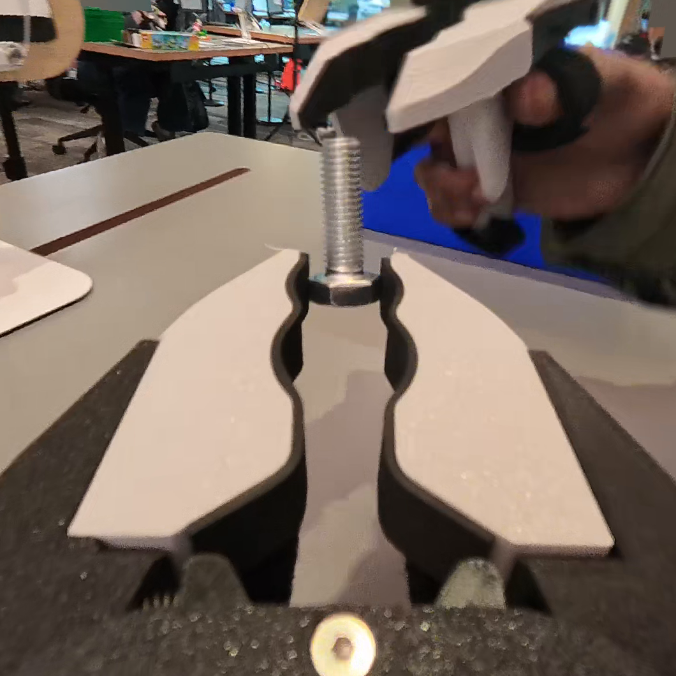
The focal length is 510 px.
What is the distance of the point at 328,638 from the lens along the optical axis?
5.4 cm

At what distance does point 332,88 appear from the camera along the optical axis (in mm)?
157

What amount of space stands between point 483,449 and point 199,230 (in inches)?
18.17

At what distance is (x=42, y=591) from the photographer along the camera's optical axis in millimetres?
60

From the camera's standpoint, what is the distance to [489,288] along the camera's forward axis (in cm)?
43.9

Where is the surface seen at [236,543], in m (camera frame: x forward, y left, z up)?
(0.070, 0.013, -0.026)

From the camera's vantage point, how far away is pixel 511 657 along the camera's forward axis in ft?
0.17

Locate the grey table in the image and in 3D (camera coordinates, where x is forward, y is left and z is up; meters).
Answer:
[167,228], at (0.492, 0.162, 0.109)

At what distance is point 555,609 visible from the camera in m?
0.06

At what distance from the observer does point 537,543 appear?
65 millimetres

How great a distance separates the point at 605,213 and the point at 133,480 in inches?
9.66

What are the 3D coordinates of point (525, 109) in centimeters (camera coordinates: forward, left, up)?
(17.3, -6.7, 8.2)

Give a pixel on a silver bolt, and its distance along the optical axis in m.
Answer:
(341, 208), 0.115 m

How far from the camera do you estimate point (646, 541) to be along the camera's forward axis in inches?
2.57
